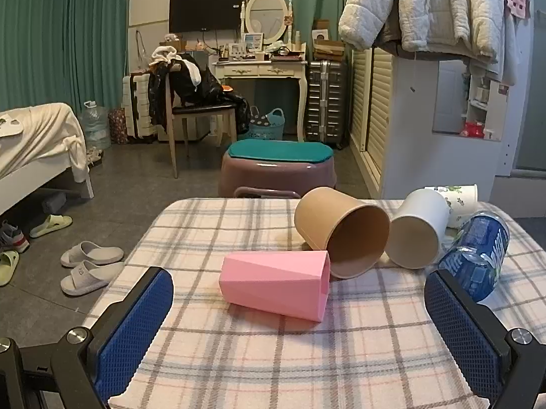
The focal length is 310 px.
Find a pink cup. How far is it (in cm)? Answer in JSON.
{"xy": [277, 285], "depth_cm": 25.2}
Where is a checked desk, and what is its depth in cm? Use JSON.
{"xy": [290, 380], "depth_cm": 20.8}
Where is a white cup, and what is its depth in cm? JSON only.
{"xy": [417, 235], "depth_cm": 32.6}
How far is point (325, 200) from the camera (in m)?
0.343
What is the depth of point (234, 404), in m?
0.183
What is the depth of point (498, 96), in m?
1.247
